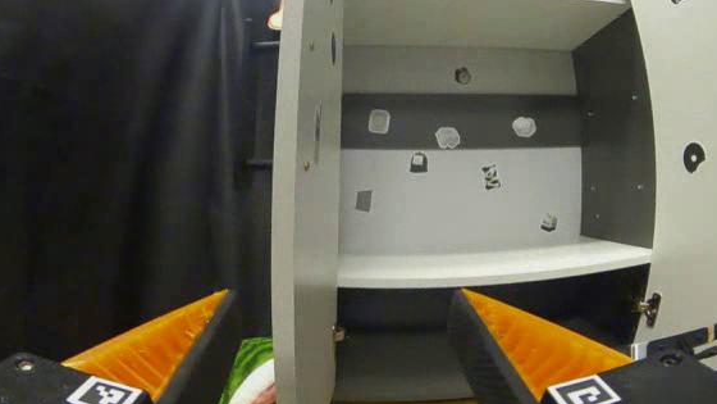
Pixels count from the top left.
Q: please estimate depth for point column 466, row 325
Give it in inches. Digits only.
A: 5.9
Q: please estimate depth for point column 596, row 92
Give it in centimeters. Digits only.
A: 63.1
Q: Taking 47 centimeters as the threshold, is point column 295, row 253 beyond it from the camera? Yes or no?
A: No.
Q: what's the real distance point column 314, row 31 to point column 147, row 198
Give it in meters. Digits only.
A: 0.727
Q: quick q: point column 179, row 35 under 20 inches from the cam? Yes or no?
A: No.
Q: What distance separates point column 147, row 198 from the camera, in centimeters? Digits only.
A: 83.7
